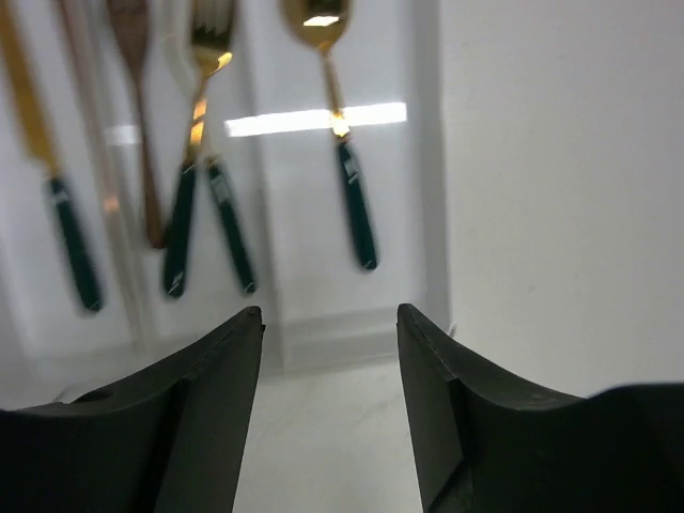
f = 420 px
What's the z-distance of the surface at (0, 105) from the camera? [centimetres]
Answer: 22.3 centimetres.
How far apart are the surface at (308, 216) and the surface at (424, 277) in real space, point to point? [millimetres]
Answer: 89 millimetres.
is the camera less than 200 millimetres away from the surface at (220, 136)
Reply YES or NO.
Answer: NO.
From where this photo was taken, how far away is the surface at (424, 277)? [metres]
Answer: 0.287 metres.
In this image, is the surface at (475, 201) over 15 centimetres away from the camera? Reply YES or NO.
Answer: YES.
